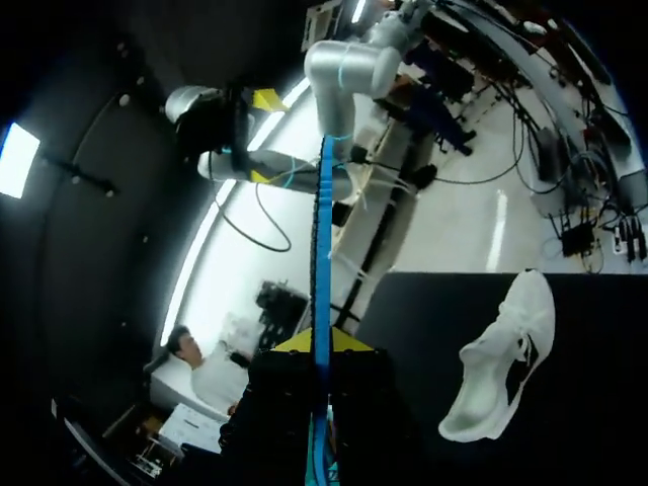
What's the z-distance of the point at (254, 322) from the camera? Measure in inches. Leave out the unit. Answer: 110
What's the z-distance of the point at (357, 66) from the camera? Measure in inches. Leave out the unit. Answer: 11
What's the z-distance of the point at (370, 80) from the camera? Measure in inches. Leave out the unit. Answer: 12
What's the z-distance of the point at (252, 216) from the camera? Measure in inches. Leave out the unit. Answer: 123
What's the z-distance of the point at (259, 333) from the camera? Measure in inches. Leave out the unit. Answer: 109
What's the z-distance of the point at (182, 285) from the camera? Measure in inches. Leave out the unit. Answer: 102
